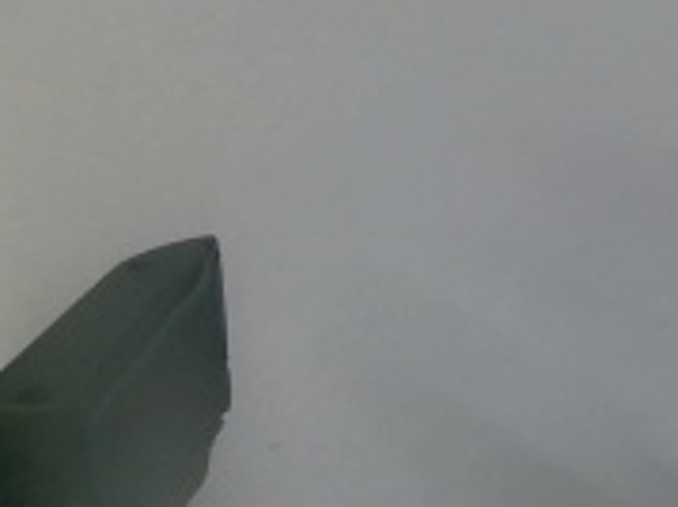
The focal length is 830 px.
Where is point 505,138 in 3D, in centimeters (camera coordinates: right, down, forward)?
(3.9, -2.7, 18.5)

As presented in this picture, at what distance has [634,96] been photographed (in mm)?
184

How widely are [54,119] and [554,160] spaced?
131 millimetres

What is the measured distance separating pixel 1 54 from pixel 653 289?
0.197 meters

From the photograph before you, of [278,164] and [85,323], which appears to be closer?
[85,323]

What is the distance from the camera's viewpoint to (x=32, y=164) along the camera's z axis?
217mm

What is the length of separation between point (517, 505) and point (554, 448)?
0.039 ft

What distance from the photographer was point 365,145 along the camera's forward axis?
0.194 m

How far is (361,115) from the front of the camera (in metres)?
0.201

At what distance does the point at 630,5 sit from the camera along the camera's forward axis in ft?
0.670

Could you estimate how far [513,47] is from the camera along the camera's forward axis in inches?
8.05

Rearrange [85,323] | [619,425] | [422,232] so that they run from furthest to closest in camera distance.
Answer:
1. [422,232]
2. [619,425]
3. [85,323]

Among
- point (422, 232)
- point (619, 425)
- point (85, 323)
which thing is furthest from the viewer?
point (422, 232)

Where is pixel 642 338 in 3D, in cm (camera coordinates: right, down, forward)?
(5.6, 1.6, 14.7)

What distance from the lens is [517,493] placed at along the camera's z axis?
0.444 feet

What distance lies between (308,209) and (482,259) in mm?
42

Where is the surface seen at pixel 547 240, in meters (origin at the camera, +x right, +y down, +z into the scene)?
(0.043, -0.003, 0.165)

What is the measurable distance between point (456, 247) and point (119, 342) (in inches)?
4.03

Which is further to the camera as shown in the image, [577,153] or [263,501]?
[577,153]

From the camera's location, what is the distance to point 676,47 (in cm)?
19.1

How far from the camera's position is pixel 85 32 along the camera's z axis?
0.250 m

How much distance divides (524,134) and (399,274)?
47 millimetres
